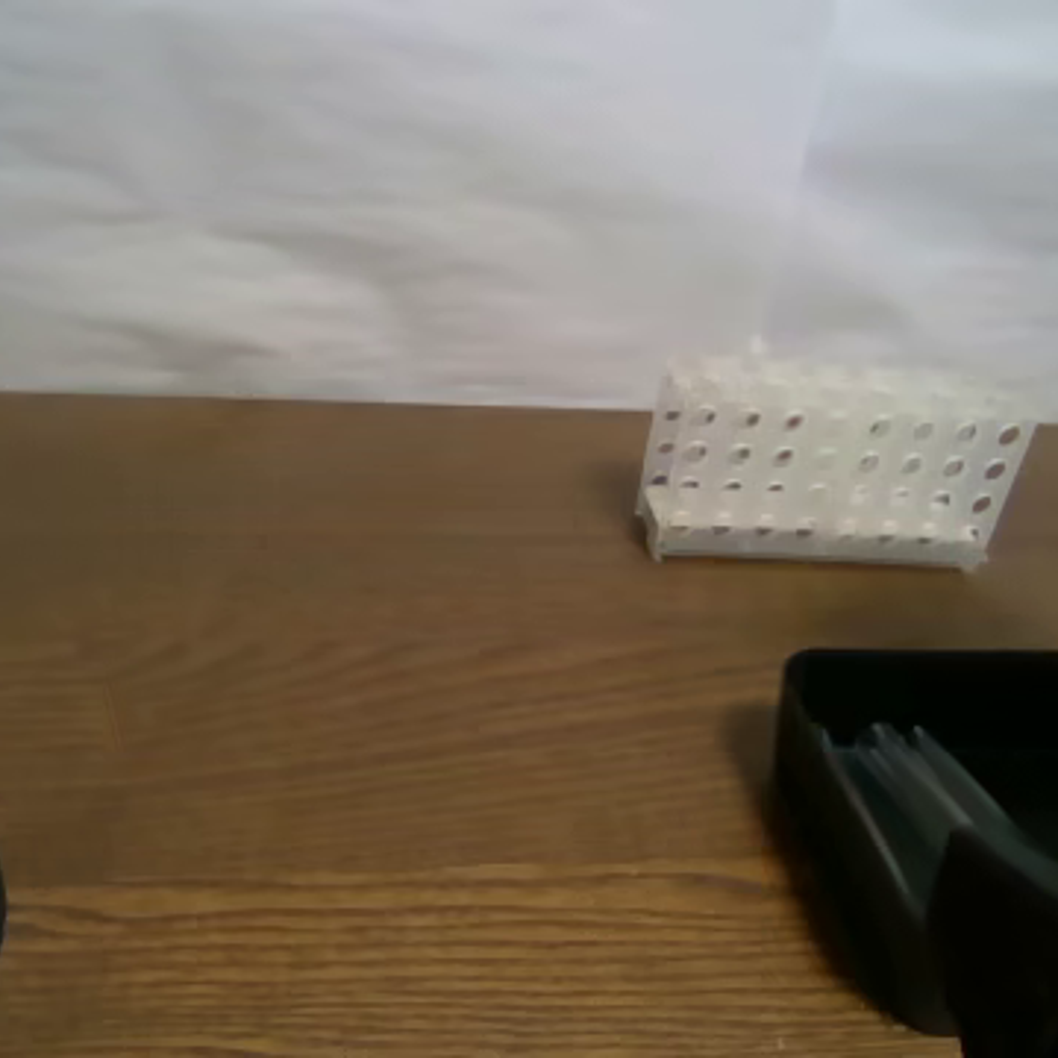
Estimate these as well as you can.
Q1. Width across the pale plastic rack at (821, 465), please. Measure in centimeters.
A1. It's about 9.9 centimeters across.

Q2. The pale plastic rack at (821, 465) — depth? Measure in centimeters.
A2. Roughly 47.6 centimeters.

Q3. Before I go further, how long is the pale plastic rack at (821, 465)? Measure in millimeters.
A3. I'd say 191 millimeters.

